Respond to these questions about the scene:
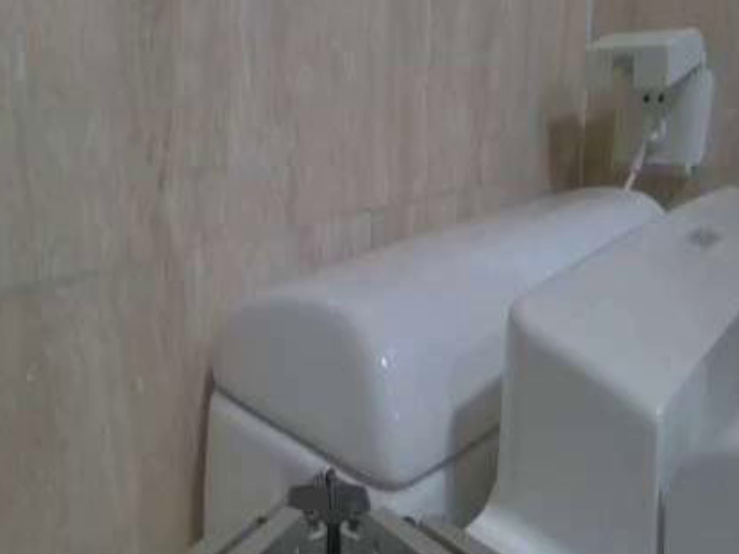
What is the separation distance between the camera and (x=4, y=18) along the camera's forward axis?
287 millimetres

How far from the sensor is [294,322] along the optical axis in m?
0.32

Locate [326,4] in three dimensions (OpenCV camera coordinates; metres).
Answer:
(-0.036, -0.162, 0.469)

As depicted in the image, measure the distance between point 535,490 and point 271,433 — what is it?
0.15 m

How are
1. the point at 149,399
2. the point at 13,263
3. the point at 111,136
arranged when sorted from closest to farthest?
the point at 13,263
the point at 111,136
the point at 149,399

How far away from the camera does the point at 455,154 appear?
63.8 cm

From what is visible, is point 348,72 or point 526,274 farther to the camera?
point 348,72

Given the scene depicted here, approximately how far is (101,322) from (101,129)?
0.285 ft

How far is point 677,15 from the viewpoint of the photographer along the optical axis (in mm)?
819

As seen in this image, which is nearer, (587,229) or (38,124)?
(38,124)

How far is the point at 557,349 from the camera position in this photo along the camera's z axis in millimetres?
250

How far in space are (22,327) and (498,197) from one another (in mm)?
550

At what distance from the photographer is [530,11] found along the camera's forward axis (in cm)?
74.4

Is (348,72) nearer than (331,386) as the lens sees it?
No

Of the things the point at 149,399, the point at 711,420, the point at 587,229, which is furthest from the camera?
the point at 587,229

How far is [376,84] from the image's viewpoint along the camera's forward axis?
1.730 feet

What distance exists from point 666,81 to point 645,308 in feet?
1.59

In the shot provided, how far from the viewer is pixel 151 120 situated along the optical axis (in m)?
0.36

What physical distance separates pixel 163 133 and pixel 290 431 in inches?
6.55

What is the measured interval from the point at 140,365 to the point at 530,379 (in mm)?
241

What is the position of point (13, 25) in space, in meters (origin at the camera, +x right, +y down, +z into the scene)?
(-0.188, -0.100, 0.291)

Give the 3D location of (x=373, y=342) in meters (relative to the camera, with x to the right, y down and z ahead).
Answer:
(0.001, 0.025, 0.289)

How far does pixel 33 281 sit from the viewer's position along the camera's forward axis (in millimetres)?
305
